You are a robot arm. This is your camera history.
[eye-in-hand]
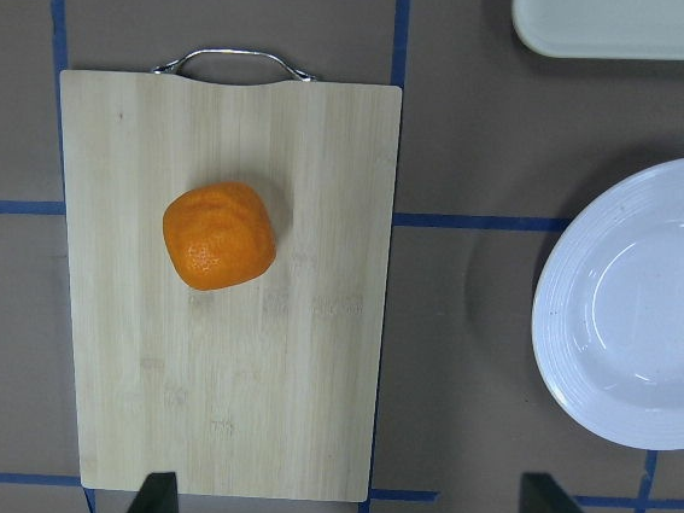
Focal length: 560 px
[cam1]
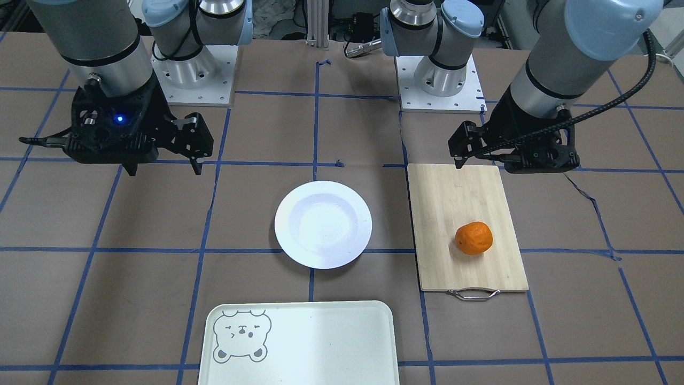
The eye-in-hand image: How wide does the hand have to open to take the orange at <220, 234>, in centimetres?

6.9

